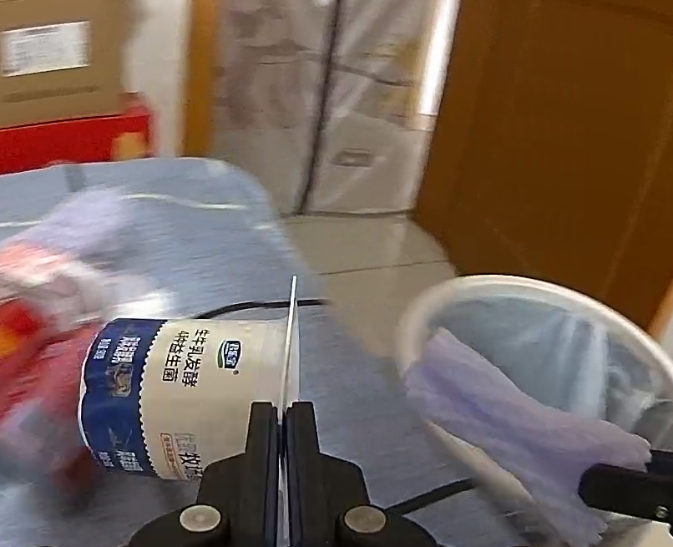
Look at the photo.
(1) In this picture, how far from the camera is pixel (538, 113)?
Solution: 109.4cm
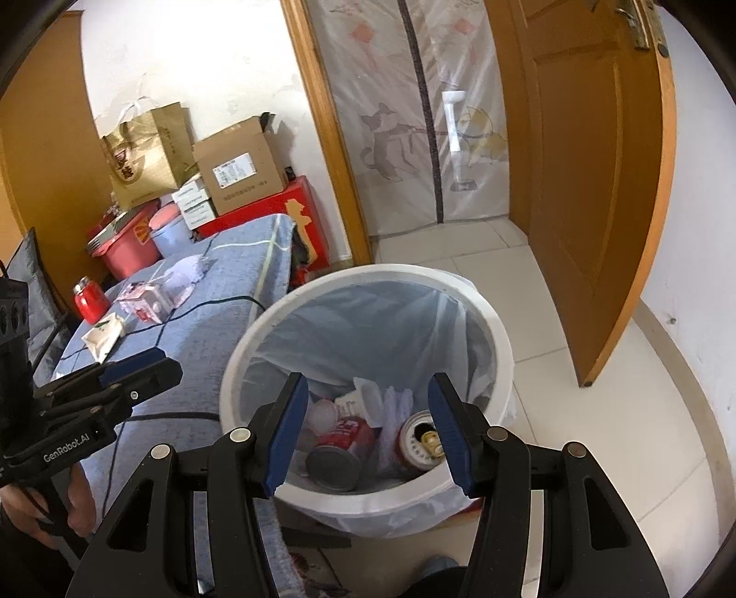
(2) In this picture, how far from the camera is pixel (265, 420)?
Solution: 8.5cm
